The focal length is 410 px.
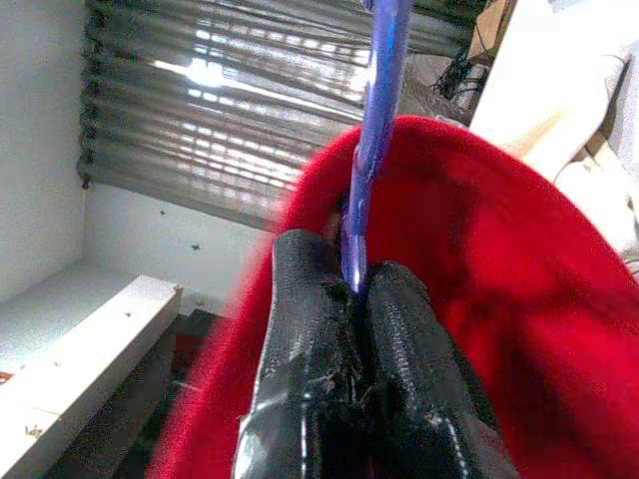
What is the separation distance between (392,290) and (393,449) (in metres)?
0.027

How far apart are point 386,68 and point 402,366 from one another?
4.8cm

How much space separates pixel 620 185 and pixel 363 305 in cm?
23.8

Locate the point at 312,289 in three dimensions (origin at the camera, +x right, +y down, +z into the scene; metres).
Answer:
(-0.001, 0.009, 0.069)

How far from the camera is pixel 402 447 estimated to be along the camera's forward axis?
56 mm

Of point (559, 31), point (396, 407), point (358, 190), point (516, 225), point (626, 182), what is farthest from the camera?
point (559, 31)

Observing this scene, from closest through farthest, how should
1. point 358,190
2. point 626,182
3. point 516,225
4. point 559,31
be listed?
1. point 358,190
2. point 516,225
3. point 626,182
4. point 559,31

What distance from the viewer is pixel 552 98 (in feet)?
0.989

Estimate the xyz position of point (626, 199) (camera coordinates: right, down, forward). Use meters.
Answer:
(0.174, -0.021, 0.227)

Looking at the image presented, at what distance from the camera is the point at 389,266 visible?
85mm

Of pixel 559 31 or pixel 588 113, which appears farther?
pixel 559 31

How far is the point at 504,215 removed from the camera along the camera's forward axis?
0.125 meters

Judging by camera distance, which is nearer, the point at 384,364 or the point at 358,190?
the point at 384,364

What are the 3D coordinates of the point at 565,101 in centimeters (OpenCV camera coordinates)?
(17.9, -9.8, 29.1)

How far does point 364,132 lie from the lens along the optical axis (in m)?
0.075

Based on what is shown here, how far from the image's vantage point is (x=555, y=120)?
0.969 feet

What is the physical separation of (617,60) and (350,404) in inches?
12.76

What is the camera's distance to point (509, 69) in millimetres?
526

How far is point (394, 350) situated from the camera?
0.208 feet

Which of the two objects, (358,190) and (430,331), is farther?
(358,190)

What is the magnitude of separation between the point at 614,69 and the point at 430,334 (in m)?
0.302

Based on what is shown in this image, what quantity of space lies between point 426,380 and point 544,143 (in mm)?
296

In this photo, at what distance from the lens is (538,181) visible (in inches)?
4.42
